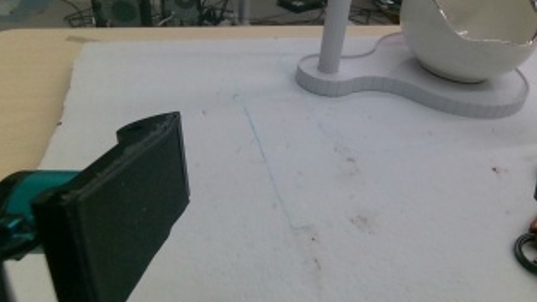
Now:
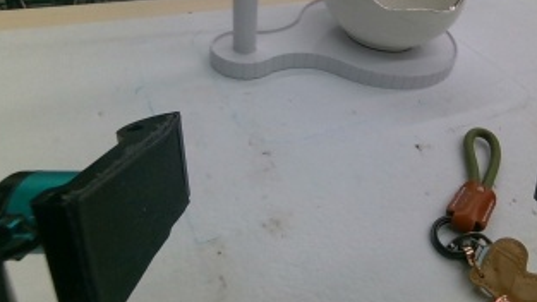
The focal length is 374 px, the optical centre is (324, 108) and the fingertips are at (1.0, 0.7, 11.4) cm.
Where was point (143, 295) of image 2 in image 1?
[247, 264]
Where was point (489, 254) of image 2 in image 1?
out of view
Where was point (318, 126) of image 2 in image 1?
[397, 141]
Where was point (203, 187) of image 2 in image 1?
[295, 182]
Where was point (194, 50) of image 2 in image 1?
[281, 68]
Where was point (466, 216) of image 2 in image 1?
out of view
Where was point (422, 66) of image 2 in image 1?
[496, 97]
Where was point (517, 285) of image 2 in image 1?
out of view
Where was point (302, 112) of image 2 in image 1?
[382, 128]
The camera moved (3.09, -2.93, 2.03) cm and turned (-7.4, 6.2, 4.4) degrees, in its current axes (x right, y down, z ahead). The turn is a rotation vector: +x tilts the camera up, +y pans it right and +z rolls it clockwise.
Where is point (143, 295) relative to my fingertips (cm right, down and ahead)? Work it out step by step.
Match in image 1: (247, 264)
Lens distortion: small
Corrected for the turn = (247, 264) rotated by (7.4, -6.2, -4.4) degrees = (219, 220)
Disparity in x = 219 − 143 = 76 px
Pixels from centre = 219 − 324 = -105 px
Depth = (focal length × move right − pixels from centre × move ahead) / disparity = (374 × 3.09 − (-105) × 2.03) / 76 = (1155.66 − (-213.15)) / 76 = 1368.81 / 76 = 18.0 cm
Right of the camera = (x − centre x) × depth / focal length = (143 − 324) × 18.0 / 374 = -8.7 cm
Down from the camera = (y − centre y) × depth / focal length = (295 − 108) × 18.0 / 374 = 9.0 cm
Offset = (right, down, depth) − fingertips = (-8.7, 9.0, 18.0) − (1.0, 0.7, 11.4) = (-9.7, 8.3, 6.6) cm
Would the fingertips close on that exact spot? no
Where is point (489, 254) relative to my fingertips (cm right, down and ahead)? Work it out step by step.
Match in image 1: out of view, so can't triangulate
Depth ≈ 20.6 cm
Right of the camera ≈ 9.2 cm
Down from the camera ≈ 8.2 cm
Offset = (right, down, depth) − fingertips = (9.2, 8.2, 20.6) − (1.0, 0.7, 11.4) = (8.2, 7.5, 9.2) cm
Would the fingertips close on that exact spot? no
